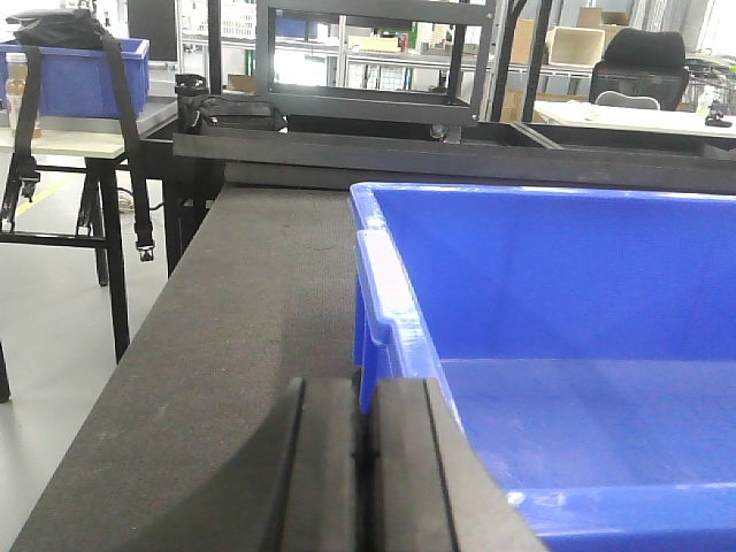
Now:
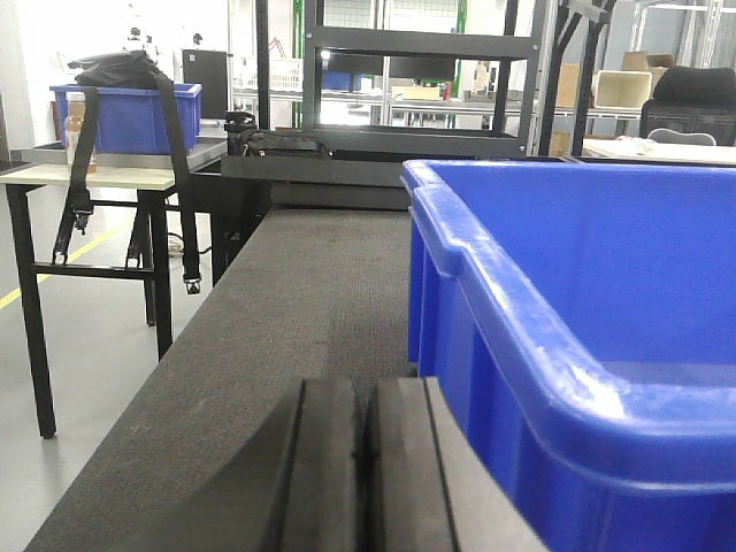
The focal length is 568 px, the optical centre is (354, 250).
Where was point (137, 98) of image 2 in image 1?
[82, 61]
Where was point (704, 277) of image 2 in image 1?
[616, 287]
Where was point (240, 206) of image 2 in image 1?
[194, 174]
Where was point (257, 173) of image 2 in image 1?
[210, 151]
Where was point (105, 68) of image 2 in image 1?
[46, 26]
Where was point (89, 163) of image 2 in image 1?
[33, 128]
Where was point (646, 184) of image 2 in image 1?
[569, 207]
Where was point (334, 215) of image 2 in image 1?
[288, 195]
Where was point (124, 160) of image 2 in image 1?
[71, 125]
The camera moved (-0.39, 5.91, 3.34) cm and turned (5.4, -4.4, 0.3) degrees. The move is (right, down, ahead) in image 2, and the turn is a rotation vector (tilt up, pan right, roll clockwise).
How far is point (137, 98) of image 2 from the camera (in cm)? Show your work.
Same point in image 1: (82, 61)
Lens distortion: small
With the camera's turn undone = (82, 61) rotated by (-5.4, 4.4, -0.3) degrees = (139, 125)
Shift in y = 125 - 98 = 27 px
Pixels from centre = 125 - 250 = -125 px
Depth = (focal length * move down - pixels from centre * move ahead) / shift = (568 * 5.91 - (-125) * 3.34) / 27 = (3356.88 - (-417.5)) / 27 = 3774.38 / 27 = 139.8 cm
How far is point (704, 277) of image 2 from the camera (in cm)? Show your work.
Same point in image 1: (616, 287)
Lens distortion: small
With the camera's turn undone = (616, 287) rotated by (-5.4, 4.4, -0.3) degrees = (675, 342)
Shift in y = 342 - 277 = 65 px
Pixels from centre = 342 - 250 = 92 px
Depth = (focal length * move down - pixels from centre * move ahead) / shift = (568 * 5.91 - 92 * 3.34) / 65 = (3356.88 - 307.28) / 65 = 3049.6 / 65 = 46.9 cm
